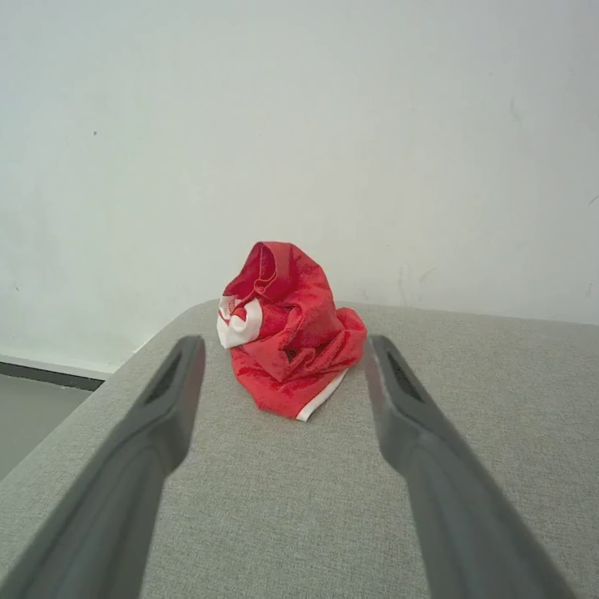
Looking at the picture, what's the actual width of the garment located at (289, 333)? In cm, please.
Close to 13.9 cm.
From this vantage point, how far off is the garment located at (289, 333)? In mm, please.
Looks like 324 mm.
